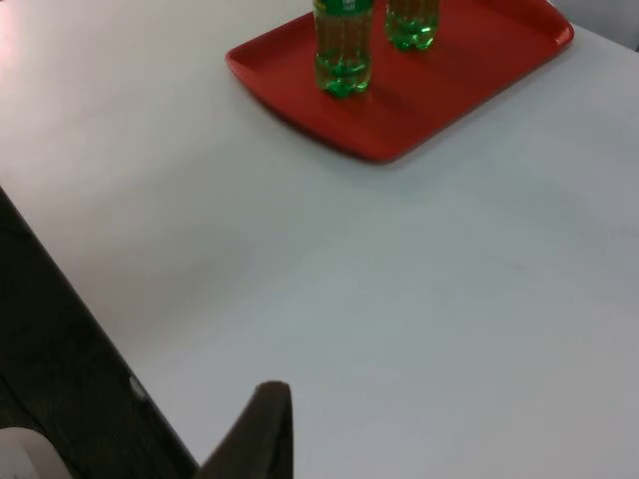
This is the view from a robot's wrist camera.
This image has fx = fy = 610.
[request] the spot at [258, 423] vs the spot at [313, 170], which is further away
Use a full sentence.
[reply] Of the spot at [258, 423] and the spot at [313, 170], the one sitting further away is the spot at [313, 170].
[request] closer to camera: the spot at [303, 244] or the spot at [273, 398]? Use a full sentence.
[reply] From the camera's viewpoint, the closer of the spot at [303, 244] and the spot at [273, 398] is the spot at [273, 398].
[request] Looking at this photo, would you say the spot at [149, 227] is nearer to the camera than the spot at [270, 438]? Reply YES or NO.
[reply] NO
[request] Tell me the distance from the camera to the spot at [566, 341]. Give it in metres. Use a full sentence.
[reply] From the viewpoint of this photo, the spot at [566, 341] is 0.462 metres away.
